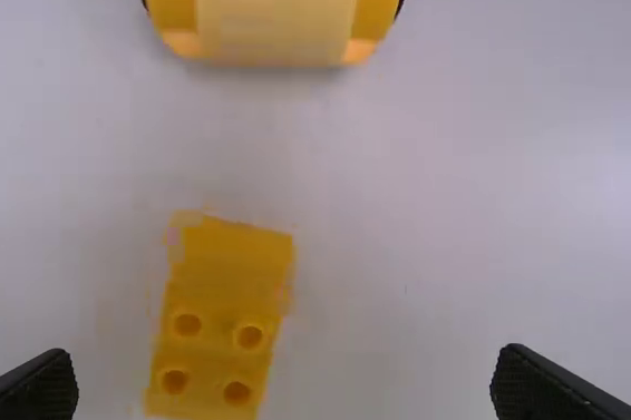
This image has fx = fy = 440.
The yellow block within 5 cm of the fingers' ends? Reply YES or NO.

YES

